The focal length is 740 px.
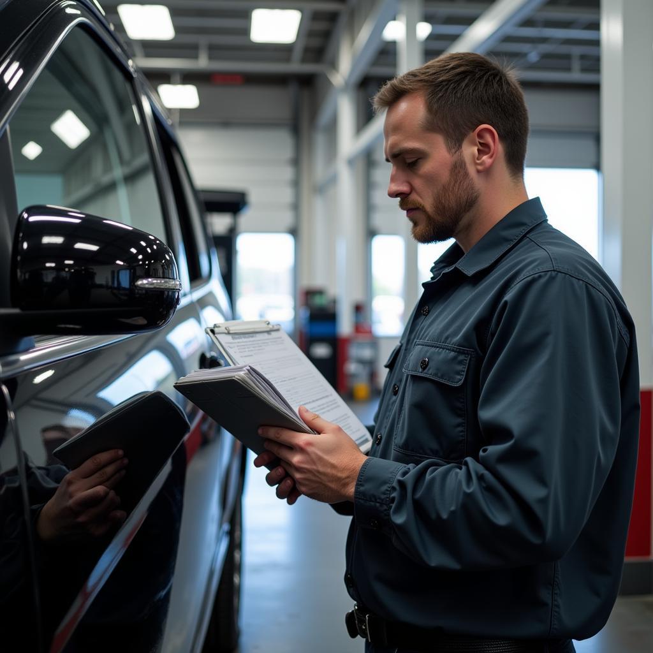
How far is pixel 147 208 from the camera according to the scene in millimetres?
2631

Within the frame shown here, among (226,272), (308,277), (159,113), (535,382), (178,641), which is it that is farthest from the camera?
(308,277)

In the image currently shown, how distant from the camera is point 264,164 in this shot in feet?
45.5

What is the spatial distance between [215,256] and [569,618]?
2.05m

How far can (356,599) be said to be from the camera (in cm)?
128

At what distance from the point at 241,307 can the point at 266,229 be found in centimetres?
155

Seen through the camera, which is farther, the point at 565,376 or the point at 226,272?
the point at 226,272

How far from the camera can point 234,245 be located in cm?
721

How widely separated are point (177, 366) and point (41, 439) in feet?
2.02

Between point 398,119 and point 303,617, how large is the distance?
241 centimetres

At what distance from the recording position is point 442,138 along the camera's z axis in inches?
47.7

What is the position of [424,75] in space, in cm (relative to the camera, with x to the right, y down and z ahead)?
(16, -42, 125)

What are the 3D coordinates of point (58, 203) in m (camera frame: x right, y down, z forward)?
(-0.86, -0.40, 2.39)

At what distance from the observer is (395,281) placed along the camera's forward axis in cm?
1355

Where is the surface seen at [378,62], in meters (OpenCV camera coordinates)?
(0.82, -4.18, 11.79)

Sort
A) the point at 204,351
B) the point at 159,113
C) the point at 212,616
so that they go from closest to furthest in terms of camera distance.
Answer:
the point at 204,351 → the point at 159,113 → the point at 212,616

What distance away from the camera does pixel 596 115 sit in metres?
13.2

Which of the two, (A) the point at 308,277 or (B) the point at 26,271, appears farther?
(A) the point at 308,277

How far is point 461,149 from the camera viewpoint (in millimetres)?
1208

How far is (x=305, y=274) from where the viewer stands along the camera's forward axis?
14039 millimetres

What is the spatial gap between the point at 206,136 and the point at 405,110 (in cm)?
1303

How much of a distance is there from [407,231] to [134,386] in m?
5.99
